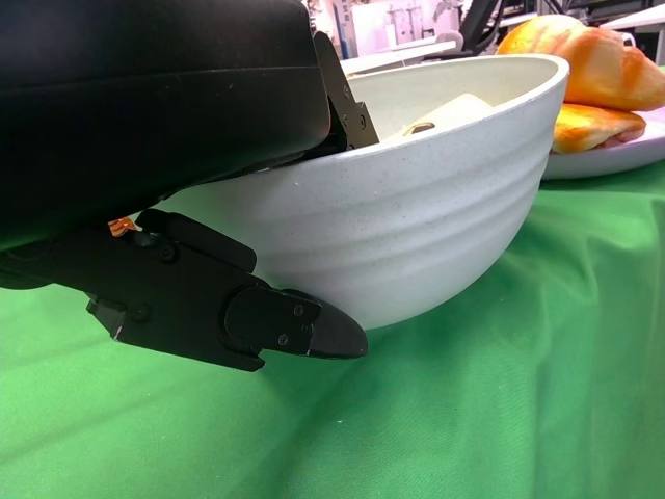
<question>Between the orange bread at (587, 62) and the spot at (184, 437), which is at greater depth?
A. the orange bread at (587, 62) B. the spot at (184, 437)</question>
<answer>A</answer>
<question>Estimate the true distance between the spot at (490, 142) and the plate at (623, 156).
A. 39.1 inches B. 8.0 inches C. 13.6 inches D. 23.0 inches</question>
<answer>B</answer>
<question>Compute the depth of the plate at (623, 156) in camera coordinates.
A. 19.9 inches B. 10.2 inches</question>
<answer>B</answer>
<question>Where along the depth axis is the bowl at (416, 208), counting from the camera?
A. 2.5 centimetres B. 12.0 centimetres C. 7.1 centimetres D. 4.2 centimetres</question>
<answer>B</answer>
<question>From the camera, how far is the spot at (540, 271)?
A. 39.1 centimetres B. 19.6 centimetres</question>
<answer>B</answer>
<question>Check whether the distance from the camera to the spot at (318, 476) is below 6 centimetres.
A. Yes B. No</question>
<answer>B</answer>
